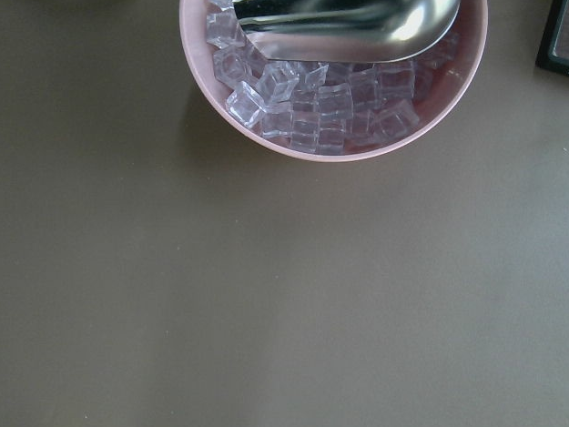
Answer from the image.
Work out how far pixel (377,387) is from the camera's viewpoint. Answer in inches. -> 13.6 inches
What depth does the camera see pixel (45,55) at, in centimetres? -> 37.8 centimetres
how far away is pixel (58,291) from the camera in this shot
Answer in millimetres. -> 360 millimetres
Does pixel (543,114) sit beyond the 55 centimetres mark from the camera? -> no
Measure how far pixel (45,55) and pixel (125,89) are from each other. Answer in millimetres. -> 81 millimetres
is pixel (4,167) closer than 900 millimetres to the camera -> yes
